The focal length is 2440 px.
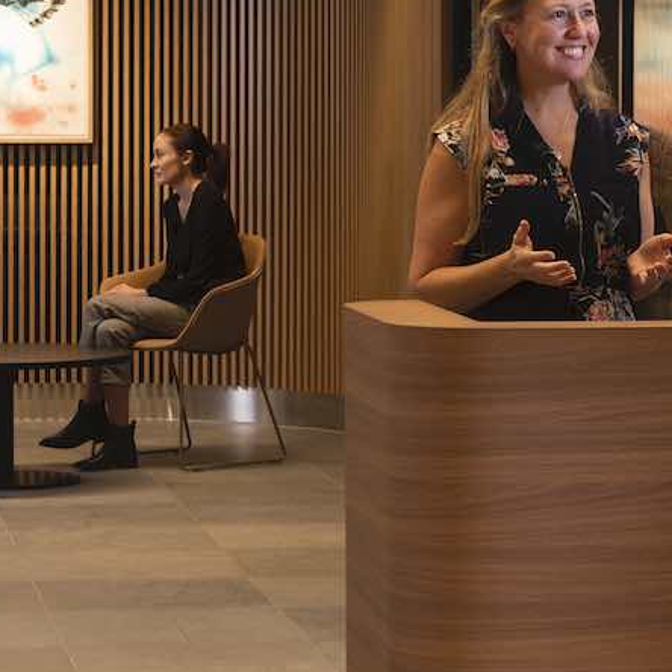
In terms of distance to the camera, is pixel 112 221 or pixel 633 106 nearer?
pixel 633 106

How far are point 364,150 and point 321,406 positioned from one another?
1.47m

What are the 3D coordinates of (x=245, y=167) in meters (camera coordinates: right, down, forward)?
(-0.50, -0.94, 13.65)

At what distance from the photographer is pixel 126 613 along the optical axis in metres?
8.02

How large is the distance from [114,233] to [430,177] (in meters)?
8.89

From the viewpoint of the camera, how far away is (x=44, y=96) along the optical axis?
13.6 metres

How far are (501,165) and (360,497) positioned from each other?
2.67 ft

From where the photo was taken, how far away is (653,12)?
8.85 m

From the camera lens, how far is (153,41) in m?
13.7

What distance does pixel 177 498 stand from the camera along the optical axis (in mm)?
10756

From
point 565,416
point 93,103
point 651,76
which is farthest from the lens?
point 93,103

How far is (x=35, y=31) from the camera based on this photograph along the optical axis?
13583 mm

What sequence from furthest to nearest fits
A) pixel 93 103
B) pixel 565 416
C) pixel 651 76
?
pixel 93 103
pixel 651 76
pixel 565 416

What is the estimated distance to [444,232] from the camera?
4979 mm

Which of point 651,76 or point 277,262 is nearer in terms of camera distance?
point 651,76

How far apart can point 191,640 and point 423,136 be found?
15.5 feet

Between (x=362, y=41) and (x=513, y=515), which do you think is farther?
(x=362, y=41)

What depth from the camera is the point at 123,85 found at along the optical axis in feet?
45.1

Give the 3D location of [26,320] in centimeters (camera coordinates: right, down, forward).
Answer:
(-173, -9, 1378)

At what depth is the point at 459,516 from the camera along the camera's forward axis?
4120 millimetres

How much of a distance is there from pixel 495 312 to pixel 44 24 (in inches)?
352

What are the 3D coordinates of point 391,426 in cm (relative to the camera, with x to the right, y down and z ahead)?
(10, 16, 426)

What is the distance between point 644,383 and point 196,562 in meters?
5.08
